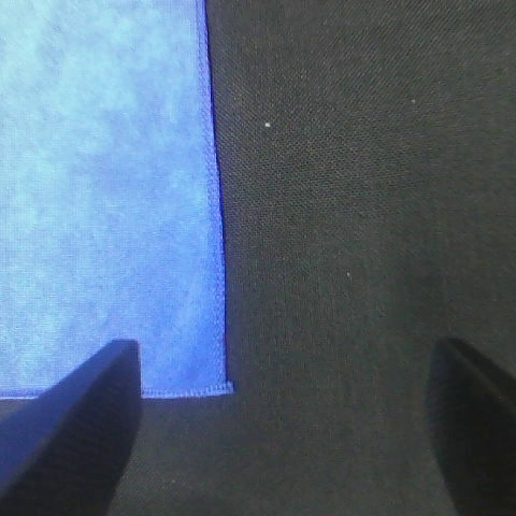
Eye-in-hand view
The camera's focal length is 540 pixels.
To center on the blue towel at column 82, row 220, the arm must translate left.
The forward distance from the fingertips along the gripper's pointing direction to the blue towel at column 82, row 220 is 203 millimetres.
